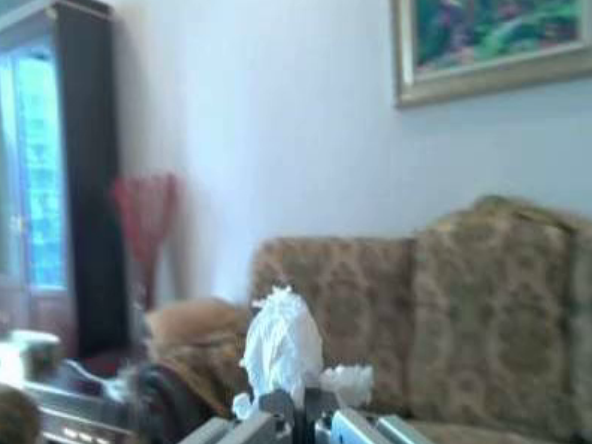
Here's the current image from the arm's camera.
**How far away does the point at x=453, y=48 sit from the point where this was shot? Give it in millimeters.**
I'd say 2090 mm.

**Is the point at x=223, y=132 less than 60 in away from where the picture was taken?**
no

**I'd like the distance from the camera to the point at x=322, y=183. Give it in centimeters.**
240.5 cm, roughly.

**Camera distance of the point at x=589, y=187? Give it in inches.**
73.9 in from the camera.

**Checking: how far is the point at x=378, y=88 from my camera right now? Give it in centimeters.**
It's roughly 225.6 cm from the lens.

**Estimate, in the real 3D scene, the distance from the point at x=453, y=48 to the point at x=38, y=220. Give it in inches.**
Around 96.3 in.

